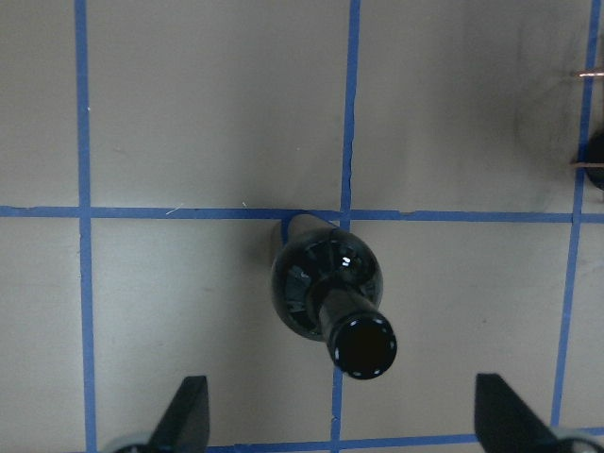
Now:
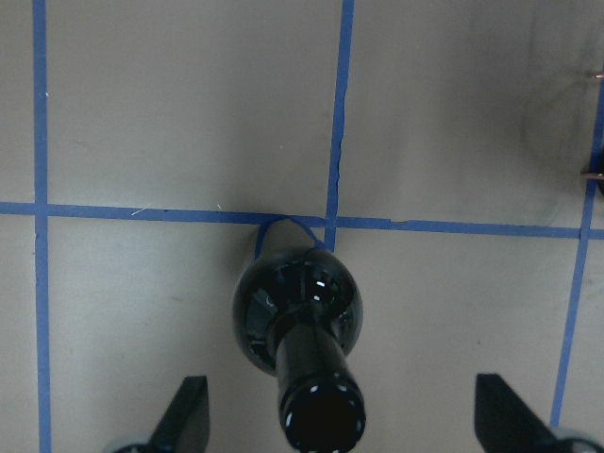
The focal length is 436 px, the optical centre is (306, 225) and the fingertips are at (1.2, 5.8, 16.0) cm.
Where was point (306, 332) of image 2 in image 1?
[340, 291]
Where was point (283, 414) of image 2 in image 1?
[332, 350]
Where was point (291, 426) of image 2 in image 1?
[339, 357]
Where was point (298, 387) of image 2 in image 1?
[340, 324]
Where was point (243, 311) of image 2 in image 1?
[281, 286]
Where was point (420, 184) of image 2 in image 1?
[424, 178]
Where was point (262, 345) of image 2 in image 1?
[302, 311]
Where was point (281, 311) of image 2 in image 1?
[315, 280]
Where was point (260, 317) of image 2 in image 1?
[296, 289]
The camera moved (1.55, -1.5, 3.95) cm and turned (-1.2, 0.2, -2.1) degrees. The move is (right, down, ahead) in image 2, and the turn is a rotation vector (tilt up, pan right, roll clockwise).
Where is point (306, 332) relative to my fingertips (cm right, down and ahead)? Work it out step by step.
Same point in image 1: (340, 291)
Lens distortion: small
Corrected for the turn = (340, 291) rotated by (1.2, -0.2, 2.1) degrees = (336, 283)
Shift in y = 283 - 332 = -49 px
Pixels from centre = 283 - 225 = 58 px
Depth = (focal length * move down - pixels from centre * move ahead) / shift = (436 * (-1.5) - 58 * 3.95) / (-49) = (-654 - 229.1) / (-49) = -883.1 / (-49) = 18.0 cm
Right of the camera = (x - centre x) * depth / focal length = (306 - 306) * 18.0 / 436 = 0.0 cm
Down from the camera = (y - centre y) * depth / focal length = (332 - 225) * 18.0 / 436 = 4.4 cm
From the fingertips = (right, down, depth) - fingertips = (0.0, 4.4, 18.0) - (1.2, 5.8, 16.0) = (-1.2, -1.4, 2.0) cm
Would closing now pinch that exact spot? no
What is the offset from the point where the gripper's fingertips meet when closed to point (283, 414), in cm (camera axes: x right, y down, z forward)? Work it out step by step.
Same point in image 1: (332, 350)
Lens distortion: small
Corrected for the turn = (332, 350) rotated by (1.2, -0.2, 2.1) degrees = (326, 341)
Shift in y = 341 - 414 = -73 px
Pixels from centre = 341 - 225 = 116 px
Depth = (focal length * move down - pixels from centre * move ahead) / shift = (436 * (-1.5) - 116 * 3.95) / (-73) = (-654 - 458.2) / (-73) = -1112.2 / (-73) = 15.2 cm
Right of the camera = (x - centre x) * depth / focal length = (283 - 306) * 15.2 / 436 = -0.8 cm
Down from the camera = (y - centre y) * depth / focal length = (414 - 225) * 15.2 / 436 = 6.6 cm
From the fingertips = (right, down, depth) - fingertips = (-0.8, 6.6, 15.2) - (1.2, 5.8, 16.0) = (-2.0, 0.8, -0.8) cm
Would closing now pinch that exact spot? yes
